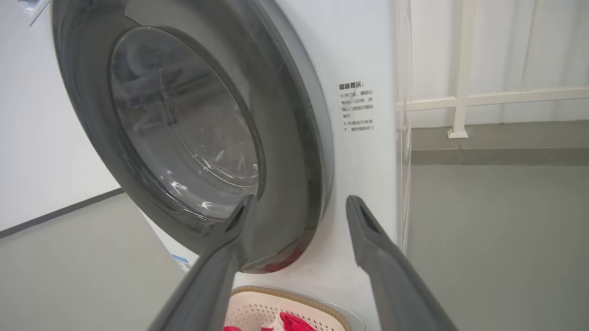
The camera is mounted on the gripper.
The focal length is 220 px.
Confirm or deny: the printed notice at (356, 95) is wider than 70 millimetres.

nope

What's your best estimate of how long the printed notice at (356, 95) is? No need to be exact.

about 52 millimetres

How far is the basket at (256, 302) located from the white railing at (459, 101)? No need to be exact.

about 1036 millimetres

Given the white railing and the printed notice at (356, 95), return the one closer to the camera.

the printed notice

